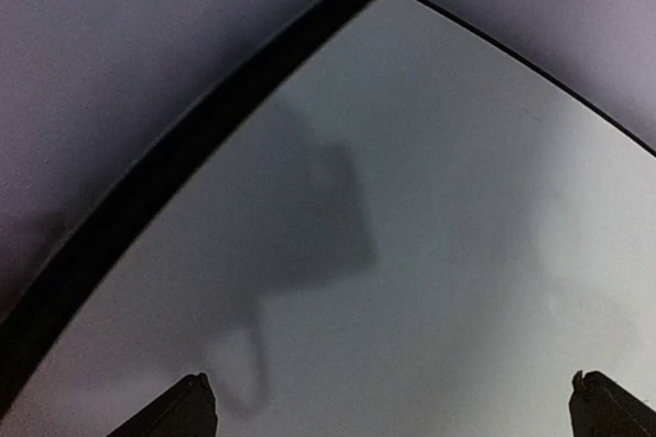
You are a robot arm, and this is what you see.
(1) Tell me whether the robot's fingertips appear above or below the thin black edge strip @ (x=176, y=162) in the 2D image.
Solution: below
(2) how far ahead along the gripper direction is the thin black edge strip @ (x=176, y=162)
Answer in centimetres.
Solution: 21
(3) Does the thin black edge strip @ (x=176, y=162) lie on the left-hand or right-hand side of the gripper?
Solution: left
